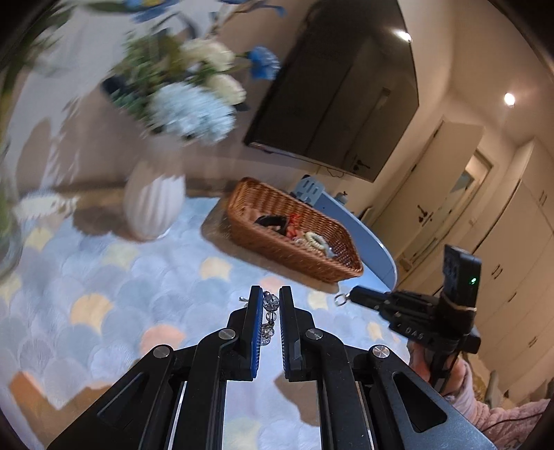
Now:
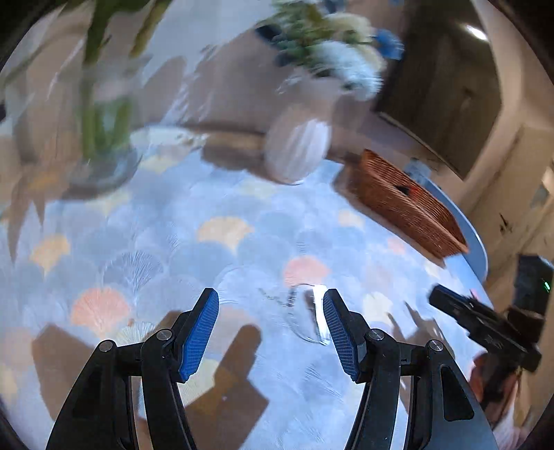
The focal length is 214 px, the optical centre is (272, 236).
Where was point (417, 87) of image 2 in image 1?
[299, 106]
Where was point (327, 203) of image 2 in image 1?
[190, 255]
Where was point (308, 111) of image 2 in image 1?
[152, 170]
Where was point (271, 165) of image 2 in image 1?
[131, 225]
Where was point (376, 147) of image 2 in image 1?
[262, 170]
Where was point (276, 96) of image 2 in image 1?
[141, 140]
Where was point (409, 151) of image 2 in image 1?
[303, 167]
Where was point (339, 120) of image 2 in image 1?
[215, 152]
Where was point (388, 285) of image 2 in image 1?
hidden
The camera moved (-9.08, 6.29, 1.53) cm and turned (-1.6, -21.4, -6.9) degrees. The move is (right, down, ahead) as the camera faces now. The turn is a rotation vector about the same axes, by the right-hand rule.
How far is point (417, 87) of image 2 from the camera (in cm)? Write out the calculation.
Match in image 1: (299, 106)
Lens distortion: too large to triangulate
Depth by eye ~ 27.1 cm
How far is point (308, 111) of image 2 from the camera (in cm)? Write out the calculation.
Match in image 1: (152, 170)
Lens distortion: too large to triangulate
Depth by eye ~ 24.4 cm
